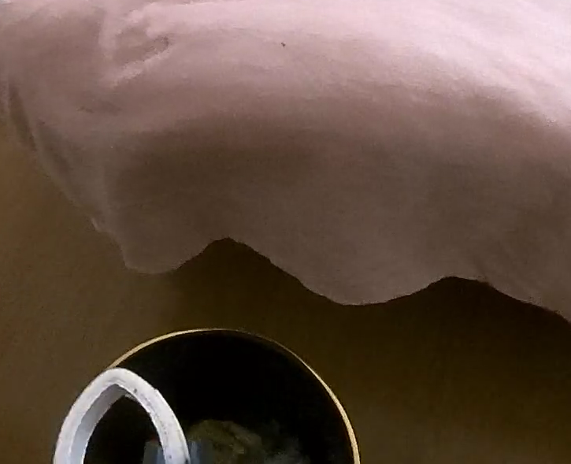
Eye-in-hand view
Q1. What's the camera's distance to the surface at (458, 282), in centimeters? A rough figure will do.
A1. 66 cm

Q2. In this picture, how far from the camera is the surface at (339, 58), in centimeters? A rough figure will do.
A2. 29 cm

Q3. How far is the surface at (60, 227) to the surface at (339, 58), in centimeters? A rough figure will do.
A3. 59 cm

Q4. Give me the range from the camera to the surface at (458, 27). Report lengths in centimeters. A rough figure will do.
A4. 32 cm

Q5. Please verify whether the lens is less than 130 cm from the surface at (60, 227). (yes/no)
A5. yes

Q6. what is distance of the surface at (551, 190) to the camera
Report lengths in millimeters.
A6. 279 mm

